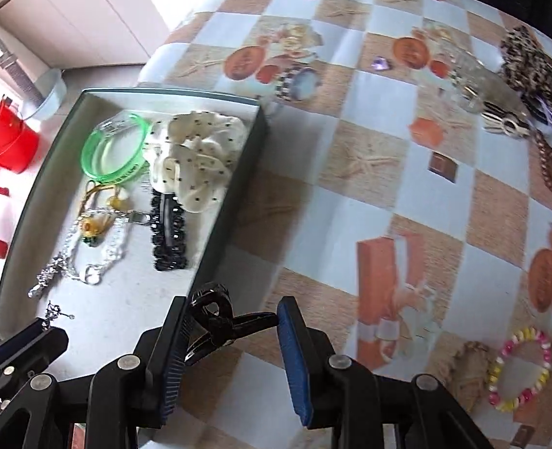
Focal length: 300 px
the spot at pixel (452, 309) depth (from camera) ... 18.5cm
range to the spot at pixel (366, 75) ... 25.0cm
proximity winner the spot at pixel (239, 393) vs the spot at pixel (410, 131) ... the spot at pixel (239, 393)
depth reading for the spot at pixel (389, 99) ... 23.9cm
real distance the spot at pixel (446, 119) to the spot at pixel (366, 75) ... 8.4cm
